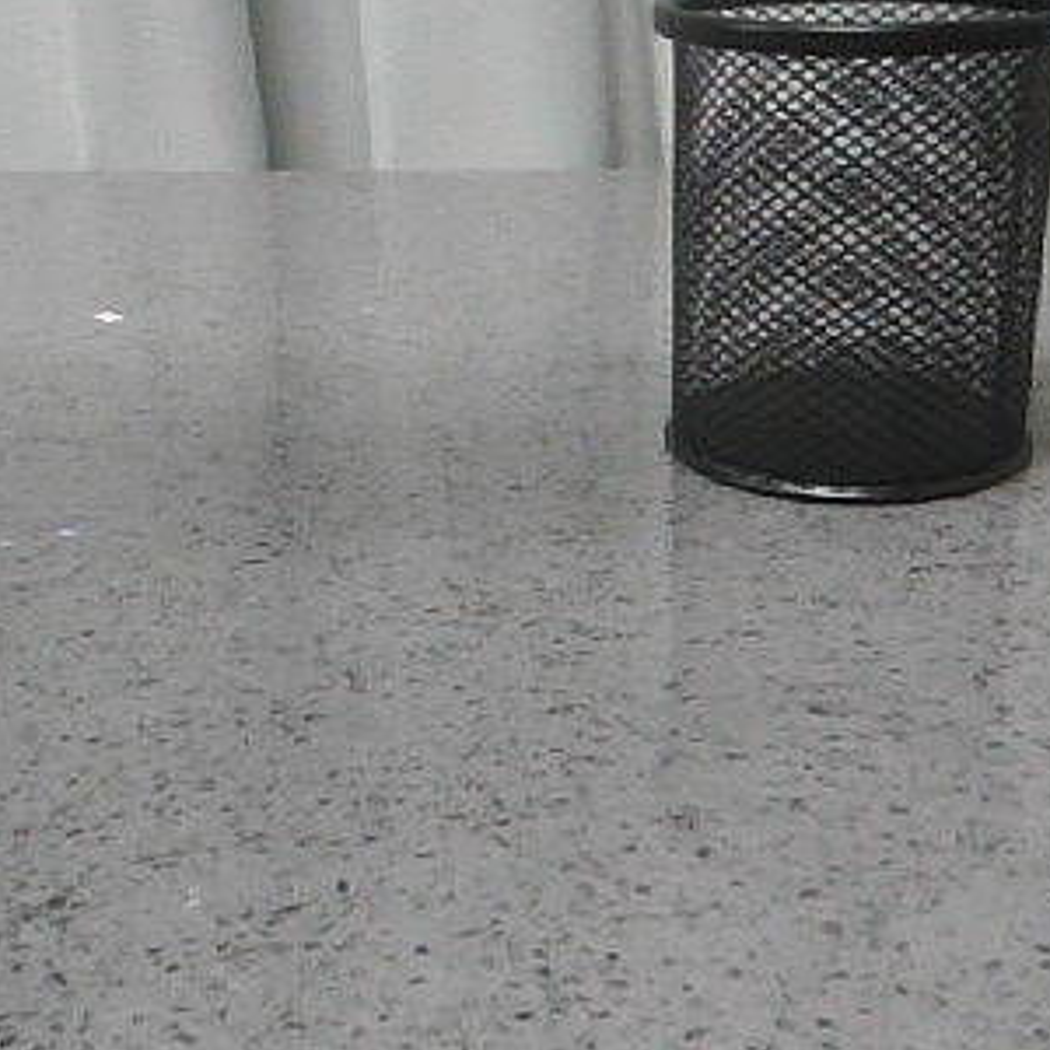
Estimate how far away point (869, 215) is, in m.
0.334
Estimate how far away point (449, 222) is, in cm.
68.3
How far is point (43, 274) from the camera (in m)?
0.734
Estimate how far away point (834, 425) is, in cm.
35.1
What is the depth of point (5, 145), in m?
0.707
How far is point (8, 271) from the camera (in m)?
0.732
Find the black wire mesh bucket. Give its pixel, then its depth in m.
(862, 176), 0.332 m
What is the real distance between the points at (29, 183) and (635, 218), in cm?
25.4
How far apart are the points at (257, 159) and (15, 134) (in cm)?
11.0
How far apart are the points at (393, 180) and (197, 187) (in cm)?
7.7
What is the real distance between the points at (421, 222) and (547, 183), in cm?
5.2
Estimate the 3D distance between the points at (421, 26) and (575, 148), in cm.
7.5
